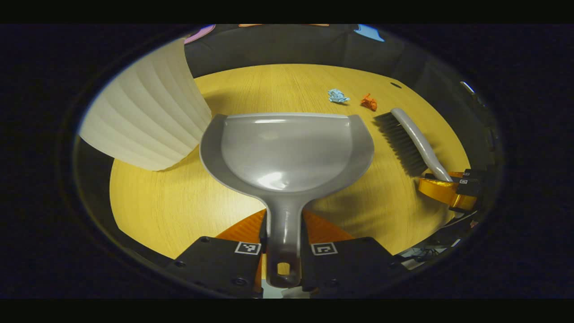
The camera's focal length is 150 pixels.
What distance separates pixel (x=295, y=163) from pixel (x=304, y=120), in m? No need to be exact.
0.08 metres
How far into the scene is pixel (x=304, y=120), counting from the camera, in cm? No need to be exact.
20 centimetres
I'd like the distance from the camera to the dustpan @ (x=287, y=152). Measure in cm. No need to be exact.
18 centimetres
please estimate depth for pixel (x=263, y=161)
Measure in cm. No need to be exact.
18 centimetres
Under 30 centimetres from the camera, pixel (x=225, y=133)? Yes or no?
Yes
